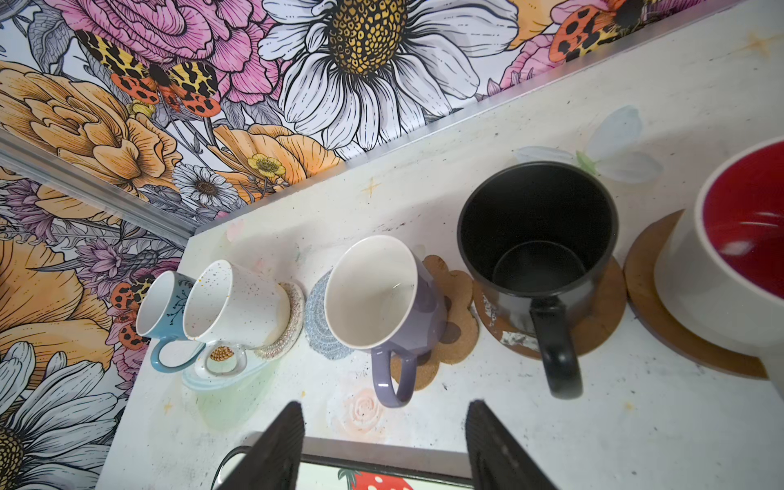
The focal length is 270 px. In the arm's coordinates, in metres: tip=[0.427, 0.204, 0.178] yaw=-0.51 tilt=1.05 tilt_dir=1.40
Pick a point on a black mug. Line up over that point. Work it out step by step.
Black mug: pixel (536, 237)
Spot straight below the gripper: (486, 414)
Gap right in the picture ≈ 0.068 m
Gap up in the picture ≈ 0.123 m
Picture right, in the arm's axes = (cos(yaw), sin(yaw)) = (cos(-0.51), sin(-0.51)) = (0.873, -0.488)
Picture up, in the arm's axes = (-sin(yaw), cos(yaw)) = (0.488, 0.873)
Move = gap right * picture right + gap up * picture up = 0.068 * (0.873, -0.488) + 0.123 * (0.488, 0.873) = (0.119, 0.074) m
Goal = tip + move = (0.427, 0.204) + (0.119, 0.074) = (0.546, 0.278) m
Distance to move = sqrt(0.119^2 + 0.074^2) = 0.140 m
Already lined up (within 0.02 m)? 0.140 >= 0.02, so no
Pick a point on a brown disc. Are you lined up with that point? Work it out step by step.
Brown disc: pixel (604, 311)
Spot straight below the gripper: (486, 414)
Gap right in the picture ≈ 0.097 m
Gap up in the picture ≈ 0.061 m
Picture right, in the arm's axes = (cos(yaw), sin(yaw)) = (cos(-0.51), sin(-0.51)) = (0.873, -0.488)
Picture up, in the arm's axes = (-sin(yaw), cos(yaw)) = (0.488, 0.873)
Move = gap right * picture right + gap up * picture up = 0.097 * (0.873, -0.488) + 0.061 * (0.488, 0.873) = (0.114, 0.006) m
Goal = tip + move = (0.427, 0.204) + (0.114, 0.006) = (0.541, 0.210) m
Distance to move = sqrt(0.114^2 + 0.006^2) = 0.114 m
Lined up (within 0.02 m)? 0.114 >= 0.02, so no
